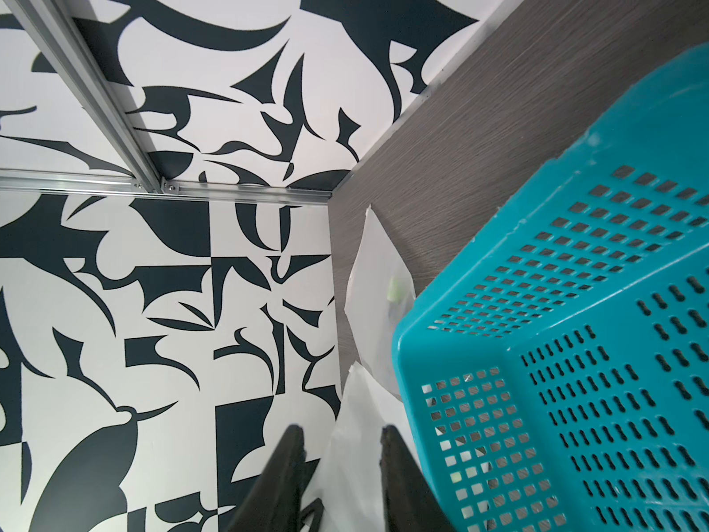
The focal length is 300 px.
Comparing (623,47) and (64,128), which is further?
(64,128)

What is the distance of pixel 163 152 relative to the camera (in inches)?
21.77

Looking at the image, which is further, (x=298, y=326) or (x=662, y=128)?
(x=298, y=326)

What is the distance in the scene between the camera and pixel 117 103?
40.6cm

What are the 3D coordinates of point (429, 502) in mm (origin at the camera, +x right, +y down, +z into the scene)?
(17, 50, 67)

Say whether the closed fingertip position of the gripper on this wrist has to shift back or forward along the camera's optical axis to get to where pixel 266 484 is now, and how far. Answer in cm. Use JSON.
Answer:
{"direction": "back", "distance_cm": 3.2}

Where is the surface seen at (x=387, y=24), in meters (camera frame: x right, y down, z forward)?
(0.035, -0.239, 0.319)

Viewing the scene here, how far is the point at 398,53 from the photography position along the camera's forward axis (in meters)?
0.355

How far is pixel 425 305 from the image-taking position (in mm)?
237

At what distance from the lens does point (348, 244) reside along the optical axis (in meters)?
0.650

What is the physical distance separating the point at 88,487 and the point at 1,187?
1.899ft

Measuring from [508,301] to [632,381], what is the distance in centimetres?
8.7

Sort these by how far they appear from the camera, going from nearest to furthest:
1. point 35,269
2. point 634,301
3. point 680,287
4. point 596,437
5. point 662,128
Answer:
point 662,128, point 680,287, point 634,301, point 596,437, point 35,269

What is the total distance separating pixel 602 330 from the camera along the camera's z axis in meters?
0.216

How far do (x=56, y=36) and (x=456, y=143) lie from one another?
1.368 feet

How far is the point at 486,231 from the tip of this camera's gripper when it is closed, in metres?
0.135

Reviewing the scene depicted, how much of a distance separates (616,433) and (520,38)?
0.998ft

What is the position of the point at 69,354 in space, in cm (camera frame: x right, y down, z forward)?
(-57.5, 16.6, 58.4)

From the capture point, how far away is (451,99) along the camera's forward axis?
35.0 cm

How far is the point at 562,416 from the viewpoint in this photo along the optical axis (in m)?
0.246

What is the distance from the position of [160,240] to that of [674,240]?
0.797 meters

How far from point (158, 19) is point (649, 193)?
42.1cm

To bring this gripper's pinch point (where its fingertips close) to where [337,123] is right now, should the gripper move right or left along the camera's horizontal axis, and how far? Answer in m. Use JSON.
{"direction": "left", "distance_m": 0.027}

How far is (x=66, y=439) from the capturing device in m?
0.567

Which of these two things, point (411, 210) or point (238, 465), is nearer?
point (411, 210)

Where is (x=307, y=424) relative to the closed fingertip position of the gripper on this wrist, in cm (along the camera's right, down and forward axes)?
(-11.8, 32.4, 65.6)

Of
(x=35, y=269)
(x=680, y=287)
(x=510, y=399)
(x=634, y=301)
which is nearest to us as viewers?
(x=680, y=287)
